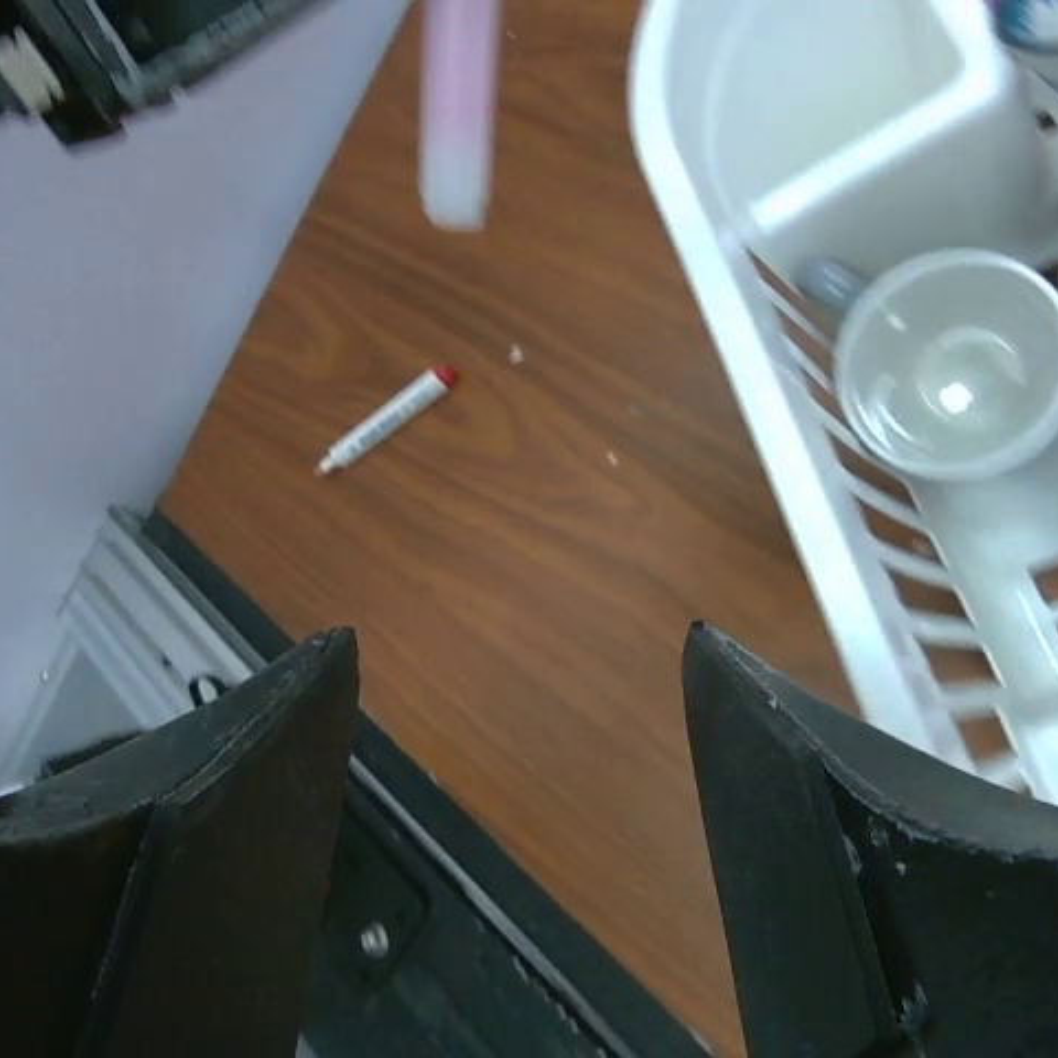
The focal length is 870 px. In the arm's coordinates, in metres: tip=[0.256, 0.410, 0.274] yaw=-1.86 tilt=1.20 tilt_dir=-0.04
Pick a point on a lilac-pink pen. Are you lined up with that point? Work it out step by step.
Lilac-pink pen: at (455, 104)
Spot straight below the gripper: (849, 717)
Offset right in the picture ~ -0.013 m
Offset up in the picture ~ 0.113 m
Picture right, in the arm's axes = (cos(yaw), sin(yaw)) = (cos(-1.86), sin(-1.86)) = (-0.285, -0.958)
Picture up, in the arm's axes = (-sin(yaw), cos(yaw)) = (0.958, -0.285)
Move = offset right * picture right + offset up * picture up = -0.013 * (-0.285, -0.958) + 0.113 * (0.958, -0.285) = (0.112, -0.020) m
Goal = tip + move = (0.256, 0.410) + (0.112, -0.020) = (0.368, 0.390) m
Length of the move = sqrt(0.112**2 + (-0.020)**2) = 0.114 m
Lined up (within 0.02 m)? 0.114 >= 0.02, so no
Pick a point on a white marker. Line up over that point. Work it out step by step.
White marker: at (441, 380)
Spot straight below the gripper: (849, 717)
Offset right in the picture ~ -0.201 m
Offset up in the picture ~ 0.192 m
Picture right, in the arm's axes = (cos(yaw), sin(yaw)) = (cos(-1.86), sin(-1.86)) = (-0.285, -0.958)
Picture up, in the arm's axes = (-sin(yaw), cos(yaw)) = (0.958, -0.285)
Move = offset right * picture right + offset up * picture up = -0.201 * (-0.285, -0.958) + 0.192 * (0.958, -0.285) = (0.241, 0.138) m
Goal = tip + move = (0.256, 0.410) + (0.241, 0.138) = (0.497, 0.548) m
Length of the move = sqrt(0.241**2 + 0.138**2) = 0.278 m
Lined up before the move (within 0.02 m)? 0.278 >= 0.02, so no
